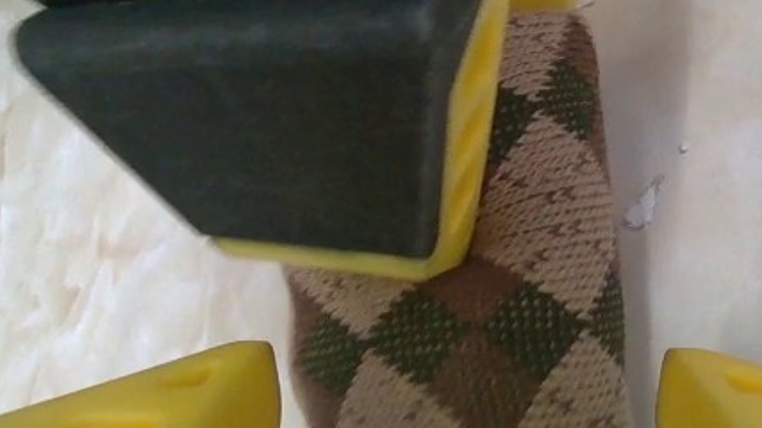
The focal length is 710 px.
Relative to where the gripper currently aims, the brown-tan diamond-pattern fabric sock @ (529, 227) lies 1 cm right and 1 cm up.
